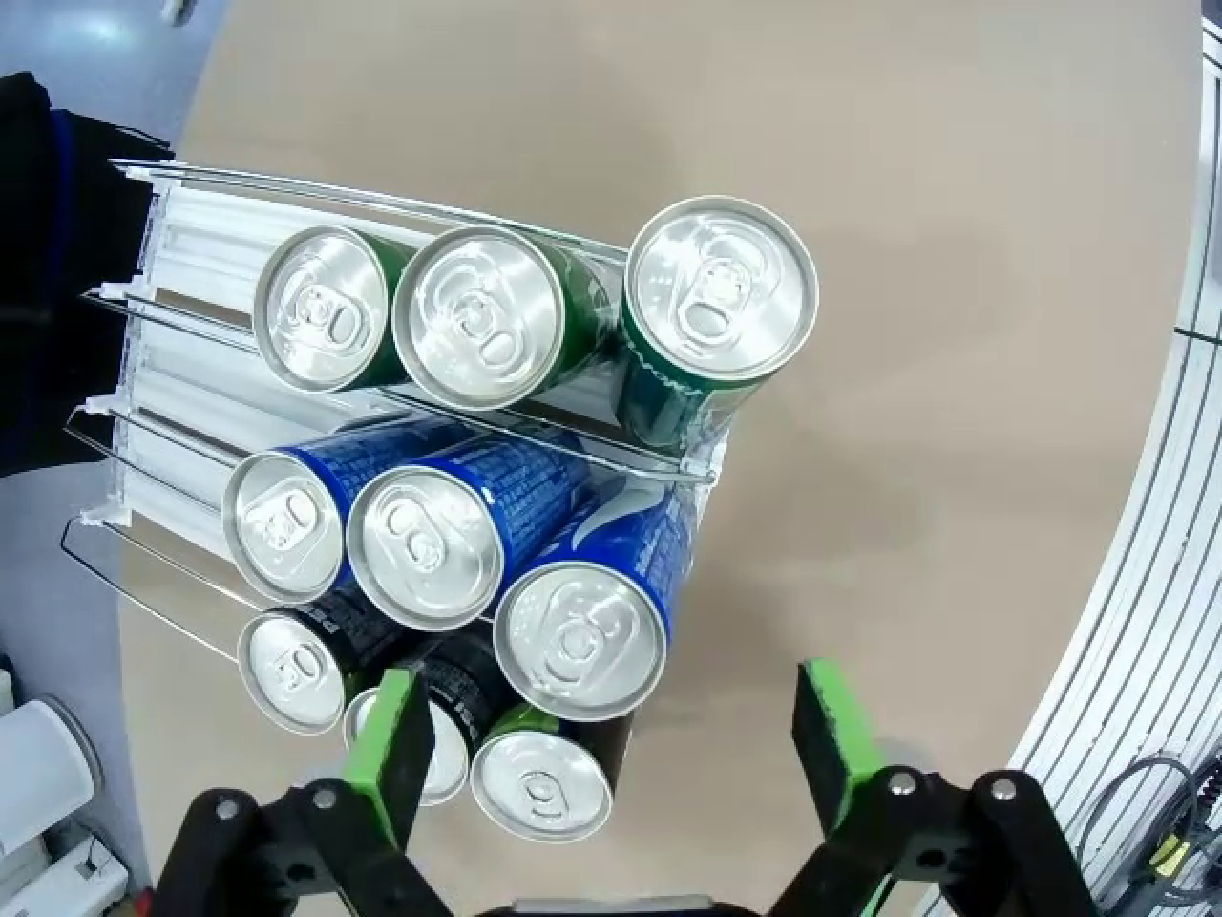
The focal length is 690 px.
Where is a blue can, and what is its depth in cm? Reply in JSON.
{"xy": [583, 619], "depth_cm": 19.5}
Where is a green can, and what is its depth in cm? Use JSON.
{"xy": [319, 314], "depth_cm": 19.6}
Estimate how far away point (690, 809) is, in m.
0.36
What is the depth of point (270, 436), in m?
0.36
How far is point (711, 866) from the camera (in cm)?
36.5
